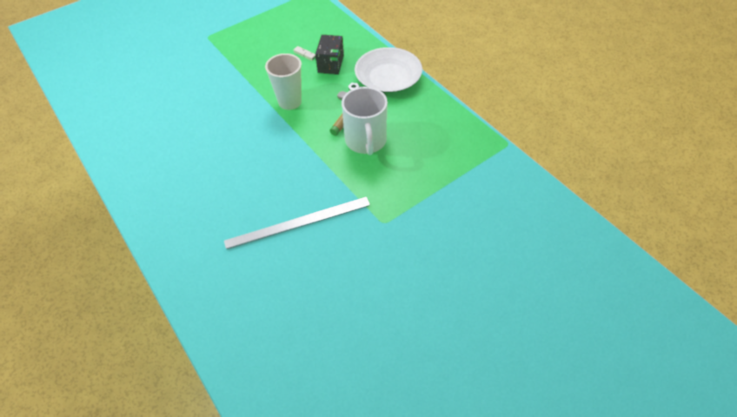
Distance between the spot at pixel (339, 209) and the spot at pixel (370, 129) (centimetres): 15.2
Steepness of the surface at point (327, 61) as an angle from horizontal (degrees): 90
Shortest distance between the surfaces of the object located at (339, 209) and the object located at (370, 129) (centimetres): 8.3
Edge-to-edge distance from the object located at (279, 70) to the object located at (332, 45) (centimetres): 7.2
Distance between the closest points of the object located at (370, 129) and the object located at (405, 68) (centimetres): 7.2
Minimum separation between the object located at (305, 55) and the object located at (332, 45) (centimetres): 1.3
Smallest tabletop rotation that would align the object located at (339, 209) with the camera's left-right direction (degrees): 20
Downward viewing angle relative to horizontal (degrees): 53
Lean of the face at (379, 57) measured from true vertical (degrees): 53
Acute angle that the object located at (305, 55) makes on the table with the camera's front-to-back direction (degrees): 52
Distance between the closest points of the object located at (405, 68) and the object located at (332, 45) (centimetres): 3.6
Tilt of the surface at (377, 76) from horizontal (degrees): 0
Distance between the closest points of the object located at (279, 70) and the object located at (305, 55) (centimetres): 10.9
